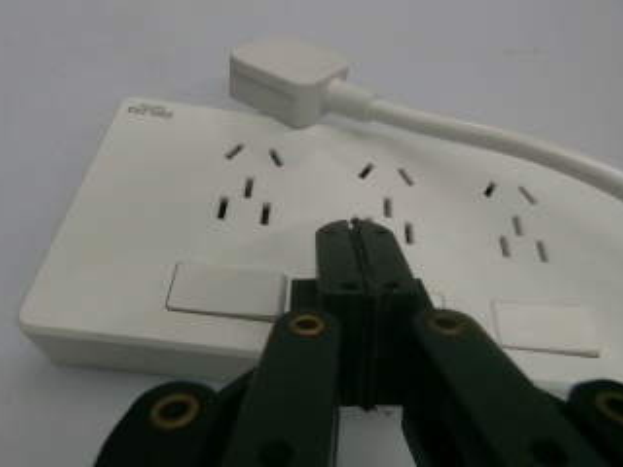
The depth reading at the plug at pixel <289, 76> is six inches.
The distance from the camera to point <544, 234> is five inches.
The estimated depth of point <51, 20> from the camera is eight inches.
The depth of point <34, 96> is seven inches.
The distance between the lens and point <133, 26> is eight inches.
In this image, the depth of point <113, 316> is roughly four inches.
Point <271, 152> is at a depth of six inches.
